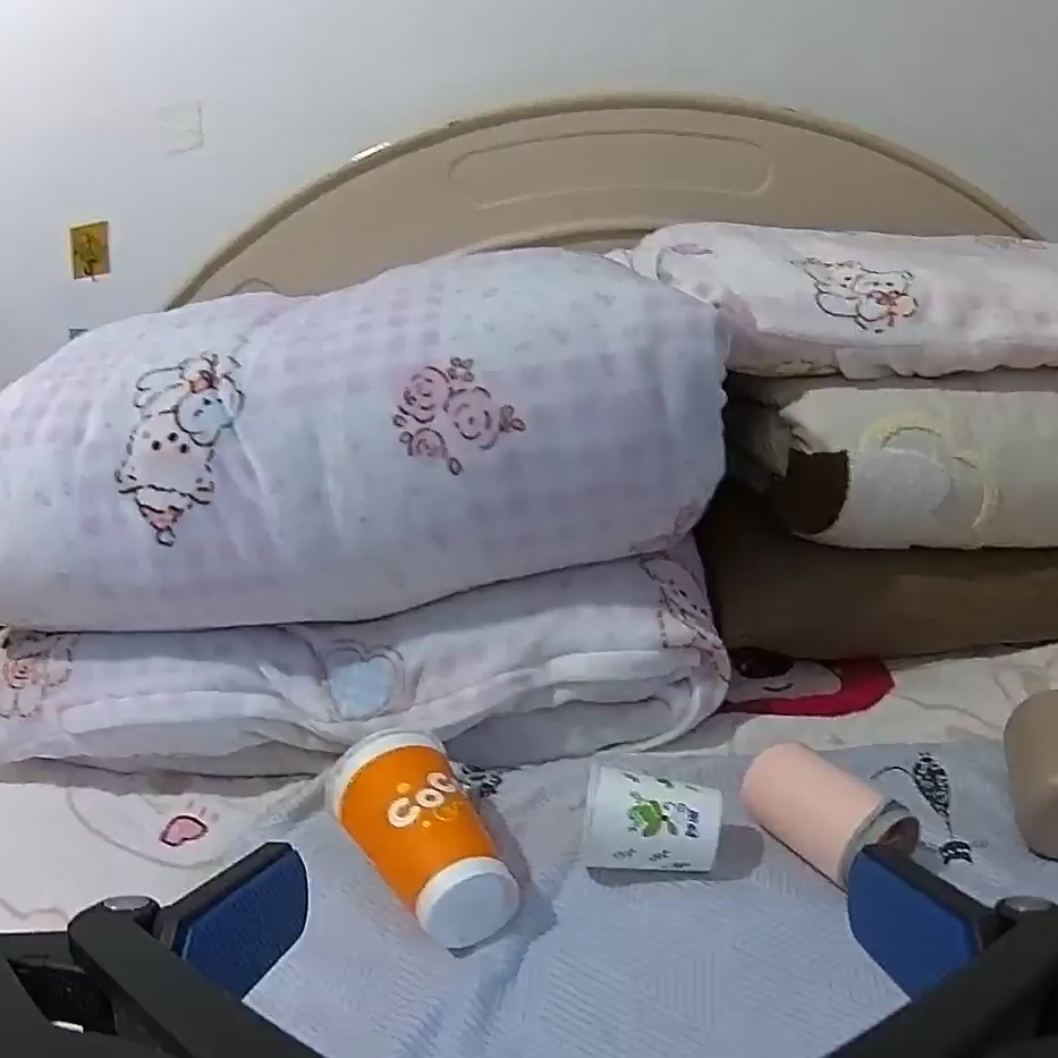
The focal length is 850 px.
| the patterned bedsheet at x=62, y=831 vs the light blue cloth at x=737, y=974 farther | The patterned bedsheet. |
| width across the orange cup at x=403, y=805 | 71 millimeters. |
